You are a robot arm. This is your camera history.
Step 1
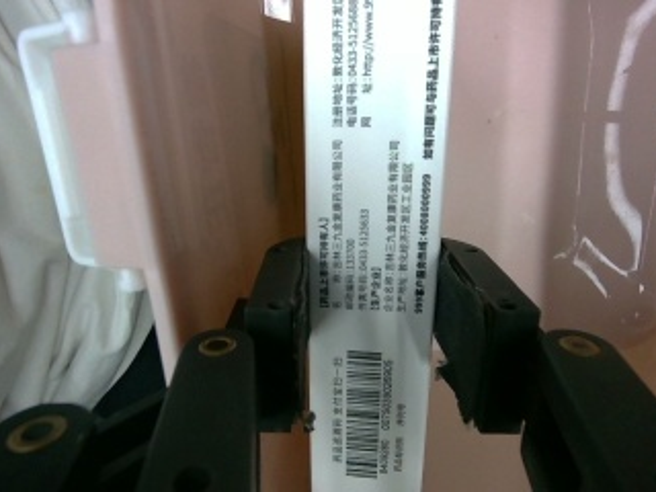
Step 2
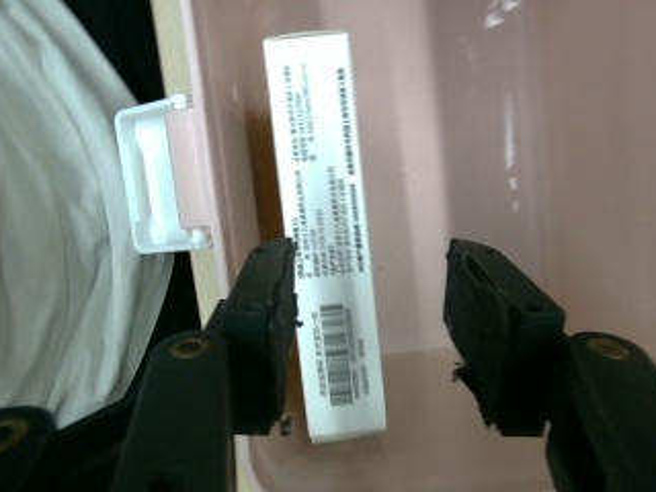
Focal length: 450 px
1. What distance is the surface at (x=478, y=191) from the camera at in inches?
10 inches.
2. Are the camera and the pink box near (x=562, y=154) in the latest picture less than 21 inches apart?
Yes.
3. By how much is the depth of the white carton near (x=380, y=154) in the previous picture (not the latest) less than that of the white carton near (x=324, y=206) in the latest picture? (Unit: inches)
3 inches.
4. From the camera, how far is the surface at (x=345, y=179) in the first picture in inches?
3 inches.
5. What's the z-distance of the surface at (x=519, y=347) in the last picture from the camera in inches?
3 inches.
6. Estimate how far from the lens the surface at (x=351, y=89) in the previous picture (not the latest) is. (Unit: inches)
3 inches.
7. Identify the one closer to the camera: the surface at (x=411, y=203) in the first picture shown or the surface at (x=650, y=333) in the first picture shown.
The surface at (x=411, y=203) in the first picture shown.
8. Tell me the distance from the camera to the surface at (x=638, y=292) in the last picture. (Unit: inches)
7 inches.
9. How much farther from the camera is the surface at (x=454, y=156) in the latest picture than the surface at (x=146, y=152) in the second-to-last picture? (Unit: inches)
7 inches.
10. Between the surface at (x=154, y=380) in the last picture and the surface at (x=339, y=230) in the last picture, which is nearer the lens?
The surface at (x=154, y=380) in the last picture.
